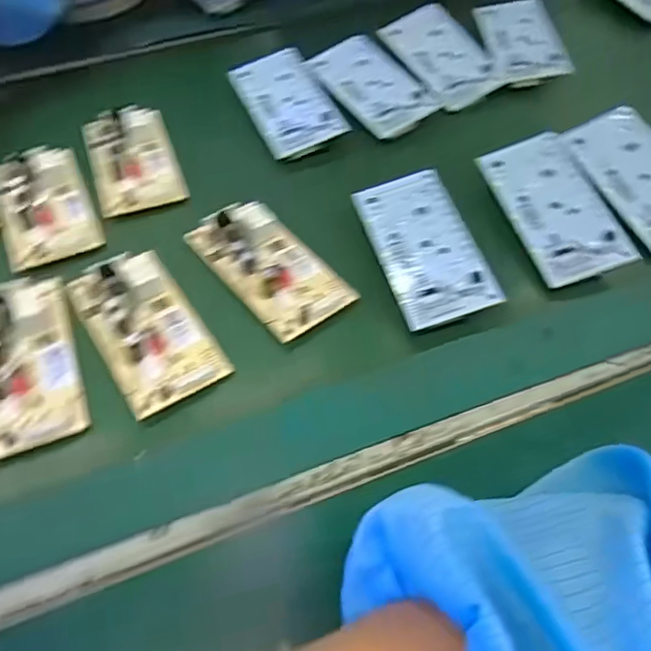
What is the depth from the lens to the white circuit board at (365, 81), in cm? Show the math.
Opposite edges: (332, 46), (414, 127)
Actual span across the line of sight ≈ 9.3 cm
Apparent span = √((414 − 332)² + (127 − 46)²) = 115 px
Focal length ≈ 570 px
Depth = focal length × actual span ÷ apparent span = 570 × 9.3 ÷ 115 = 46.1 cm
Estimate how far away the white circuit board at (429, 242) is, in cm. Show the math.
Opposite edges: (396, 178), (459, 318)
Actual span across the line of sight ≈ 9.6 cm
Apparent span = √((459 − 396)² + (318 − 178)²) = 154 px
Depth = focal length × actual span ÷ apparent span = 570 × 9.6 ÷ 154 = 35.5 cm
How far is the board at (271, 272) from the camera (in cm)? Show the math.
Opposite edges: (217, 211), (323, 322)
Actual span across the line of sight ≈ 9.8 cm
Apparent span = √((323 − 217)² + (322 − 211)²) = 153 px
Depth = focal length × actual span ÷ apparent span = 570 × 9.8 ÷ 153 = 36.5 cm
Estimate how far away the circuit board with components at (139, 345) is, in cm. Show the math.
Opposite edges: (109, 258), (188, 397)
Actual span across the line of sight ≈ 9.5 cm
Apparent span = √((188 − 109)² + (397 − 258)²) = 160 px
Depth = focal length × actual span ÷ apparent span = 570 × 9.5 ÷ 160 = 33.8 cm
